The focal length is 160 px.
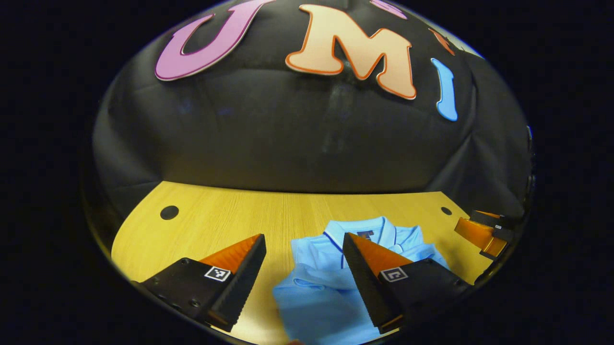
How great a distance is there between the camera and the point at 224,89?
0.215m

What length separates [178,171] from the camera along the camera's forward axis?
0.964 ft

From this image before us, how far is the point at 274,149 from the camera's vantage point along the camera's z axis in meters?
0.306

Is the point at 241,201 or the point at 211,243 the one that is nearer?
the point at 211,243

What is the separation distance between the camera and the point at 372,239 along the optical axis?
0.833ft

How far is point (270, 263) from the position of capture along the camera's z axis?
0.191 meters

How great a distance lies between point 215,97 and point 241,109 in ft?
0.209

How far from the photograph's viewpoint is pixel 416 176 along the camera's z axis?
41.6cm

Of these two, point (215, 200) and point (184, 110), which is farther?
point (215, 200)

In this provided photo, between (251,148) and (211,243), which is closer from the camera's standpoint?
(211,243)

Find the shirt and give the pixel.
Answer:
[326, 297]

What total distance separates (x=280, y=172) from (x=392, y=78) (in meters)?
0.367

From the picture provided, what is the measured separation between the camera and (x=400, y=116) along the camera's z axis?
29.5 centimetres

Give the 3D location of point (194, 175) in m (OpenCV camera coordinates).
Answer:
(-0.283, 0.001, 0.309)

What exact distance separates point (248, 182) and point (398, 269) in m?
0.344

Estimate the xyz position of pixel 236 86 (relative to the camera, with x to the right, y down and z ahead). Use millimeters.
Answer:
(-130, -184, 218)

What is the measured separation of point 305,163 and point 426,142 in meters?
0.369

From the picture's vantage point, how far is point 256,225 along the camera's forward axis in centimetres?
26.1
